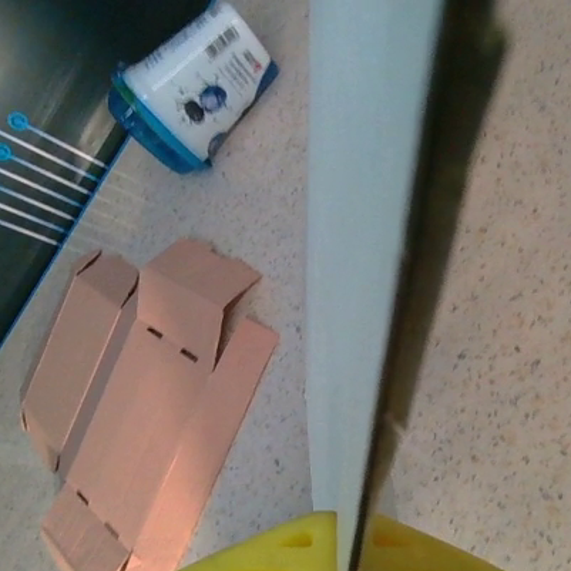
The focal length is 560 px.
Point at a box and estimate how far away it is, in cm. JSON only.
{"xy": [163, 405], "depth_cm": 40.6}
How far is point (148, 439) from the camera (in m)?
0.41
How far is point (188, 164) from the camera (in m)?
0.46
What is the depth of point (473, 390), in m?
0.28
